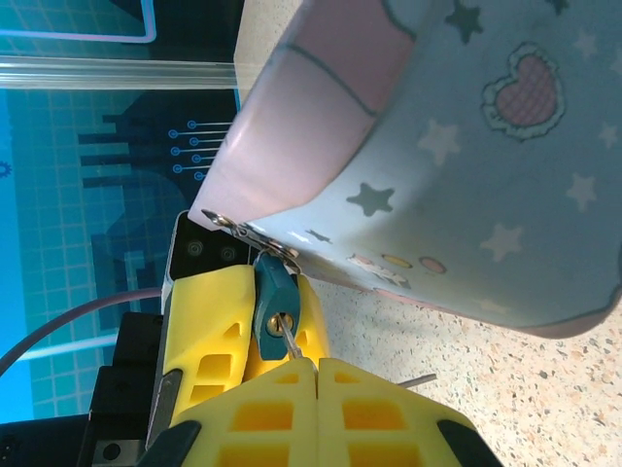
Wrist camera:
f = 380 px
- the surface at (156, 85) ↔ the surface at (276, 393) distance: 82.1 cm.
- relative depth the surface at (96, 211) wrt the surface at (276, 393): 62.8 cm.
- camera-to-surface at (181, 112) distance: 77.7 cm.
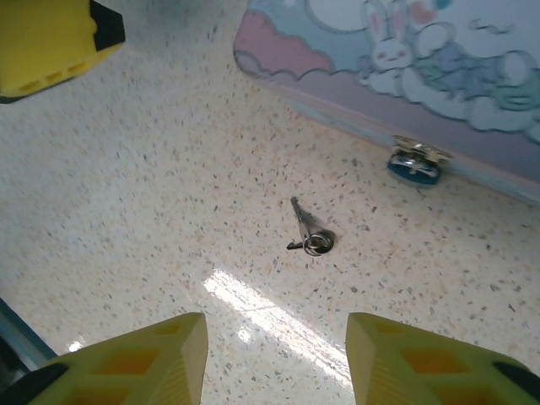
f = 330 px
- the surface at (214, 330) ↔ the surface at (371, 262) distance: 11.6 cm.
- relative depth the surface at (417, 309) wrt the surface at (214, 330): -4.6 cm.
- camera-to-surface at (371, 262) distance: 19.0 cm.
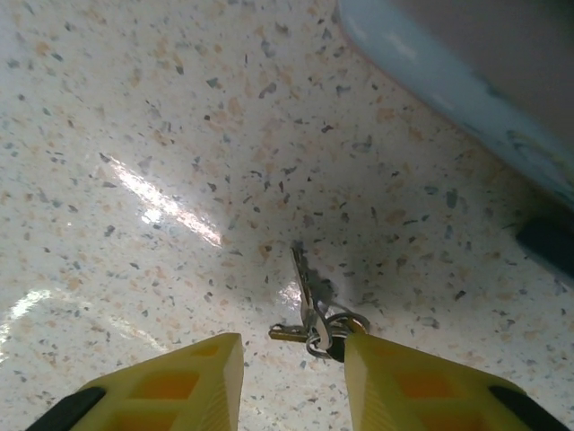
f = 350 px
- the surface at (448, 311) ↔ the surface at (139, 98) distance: 10.4 cm.
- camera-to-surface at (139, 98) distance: 9.0 cm.
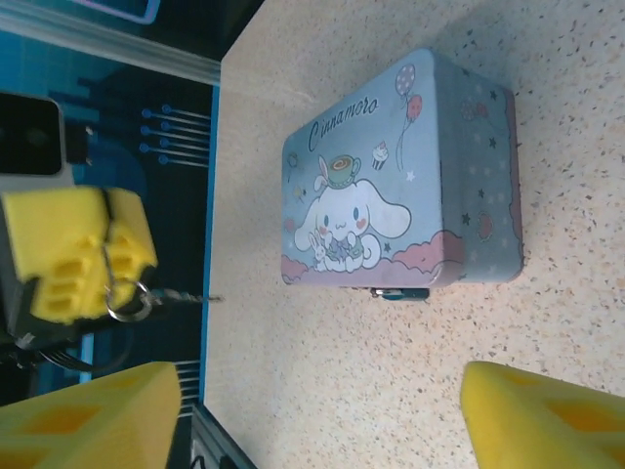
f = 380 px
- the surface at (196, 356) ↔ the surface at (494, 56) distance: 77.9 cm.
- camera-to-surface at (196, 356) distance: 82.3 cm.
